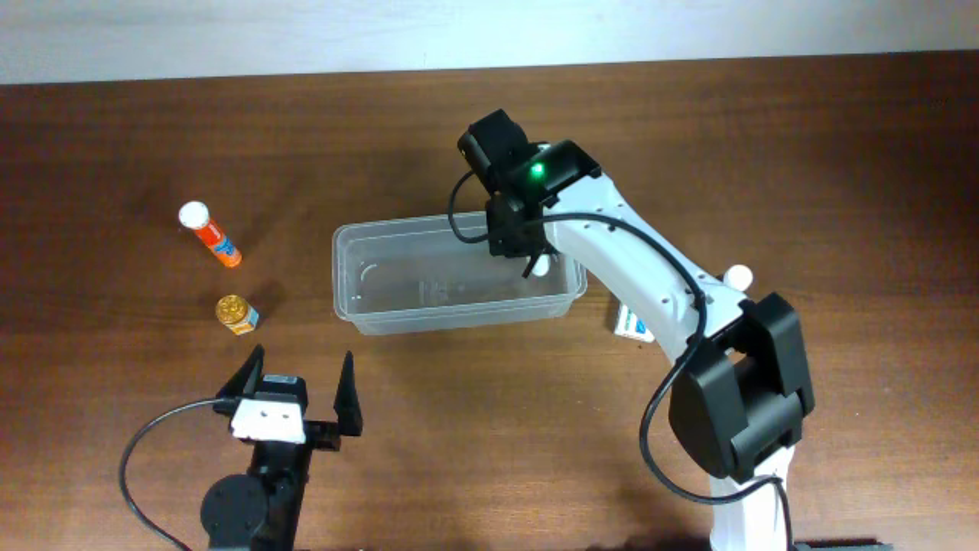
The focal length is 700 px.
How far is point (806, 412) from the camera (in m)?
0.527
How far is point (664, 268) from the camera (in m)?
0.524
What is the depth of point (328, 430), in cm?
69.1
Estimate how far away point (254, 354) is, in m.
0.749
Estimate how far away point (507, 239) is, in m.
0.780
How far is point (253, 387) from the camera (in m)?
0.756
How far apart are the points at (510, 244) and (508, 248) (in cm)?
0.5
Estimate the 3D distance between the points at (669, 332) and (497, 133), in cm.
26.5
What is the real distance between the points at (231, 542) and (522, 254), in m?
0.406
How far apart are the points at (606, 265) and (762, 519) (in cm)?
26.0
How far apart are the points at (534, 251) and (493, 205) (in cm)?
6.9
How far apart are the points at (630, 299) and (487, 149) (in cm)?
21.5
